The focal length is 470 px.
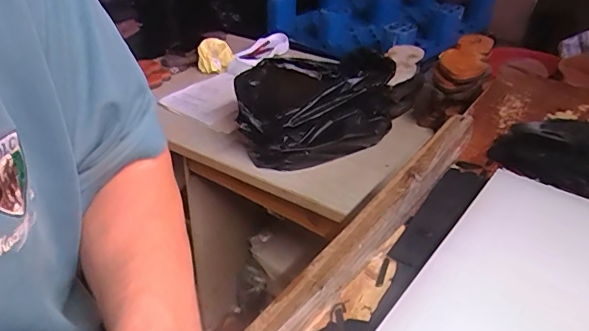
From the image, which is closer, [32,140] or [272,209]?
[32,140]

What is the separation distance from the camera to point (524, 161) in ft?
2.097

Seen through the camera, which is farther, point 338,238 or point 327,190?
point 327,190

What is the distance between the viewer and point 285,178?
0.961m

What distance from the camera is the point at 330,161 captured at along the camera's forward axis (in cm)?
101.8

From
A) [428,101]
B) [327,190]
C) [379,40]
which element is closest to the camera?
[327,190]

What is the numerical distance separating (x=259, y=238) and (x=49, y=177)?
47.63 inches

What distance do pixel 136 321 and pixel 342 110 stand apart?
31.78 inches

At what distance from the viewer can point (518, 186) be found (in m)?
0.547

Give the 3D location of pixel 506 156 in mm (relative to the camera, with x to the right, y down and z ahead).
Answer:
(300, -12, 664)

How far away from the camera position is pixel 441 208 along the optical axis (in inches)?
21.69

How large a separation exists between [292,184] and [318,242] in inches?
17.91

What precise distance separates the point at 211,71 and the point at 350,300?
1.064 metres

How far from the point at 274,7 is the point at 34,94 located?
1.775 m

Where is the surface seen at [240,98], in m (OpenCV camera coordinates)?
(-0.110, -0.137, 0.957)

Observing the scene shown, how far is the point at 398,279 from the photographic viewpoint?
0.470 metres

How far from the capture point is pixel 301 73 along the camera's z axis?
1.055m

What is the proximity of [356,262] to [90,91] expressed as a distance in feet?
0.979

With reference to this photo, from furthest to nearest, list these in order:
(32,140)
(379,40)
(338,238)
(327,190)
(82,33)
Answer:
(379,40), (327,190), (338,238), (82,33), (32,140)

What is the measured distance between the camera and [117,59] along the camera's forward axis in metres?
0.322

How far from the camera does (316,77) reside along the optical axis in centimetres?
107.1

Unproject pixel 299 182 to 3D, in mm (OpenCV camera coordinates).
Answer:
(10, 34, 952)

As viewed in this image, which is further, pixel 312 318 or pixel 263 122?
pixel 263 122
